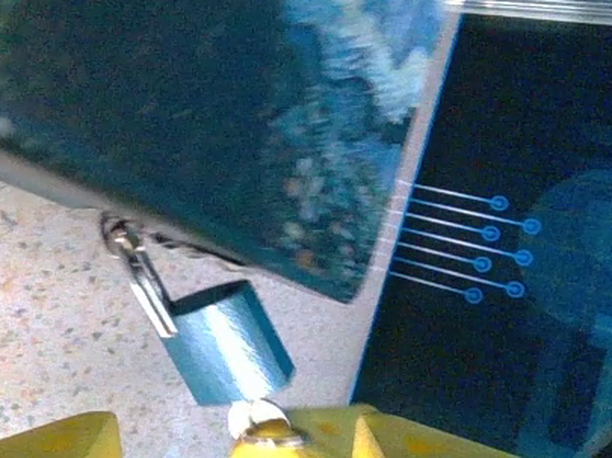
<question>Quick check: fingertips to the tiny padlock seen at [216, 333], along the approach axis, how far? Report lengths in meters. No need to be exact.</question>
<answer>0.03</answer>
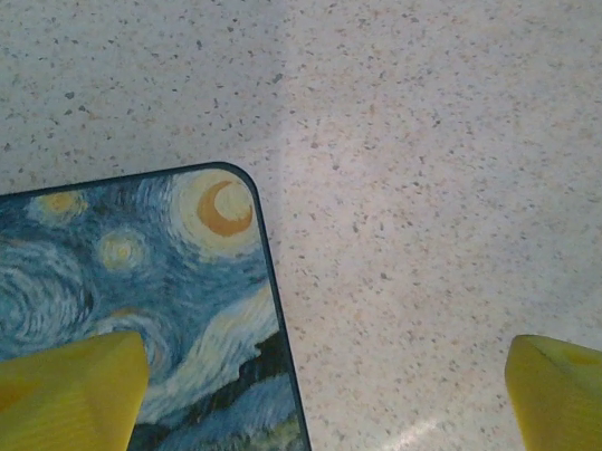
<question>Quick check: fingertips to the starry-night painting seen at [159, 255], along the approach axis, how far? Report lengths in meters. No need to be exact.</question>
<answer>0.05</answer>
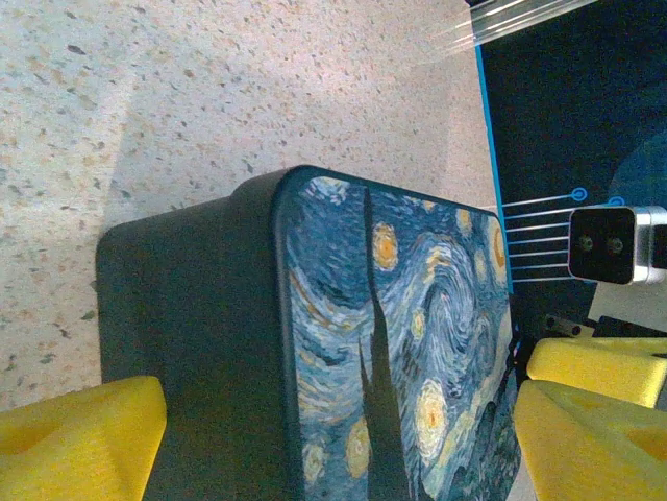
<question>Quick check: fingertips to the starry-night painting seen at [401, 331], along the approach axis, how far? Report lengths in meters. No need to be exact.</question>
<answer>0.02</answer>
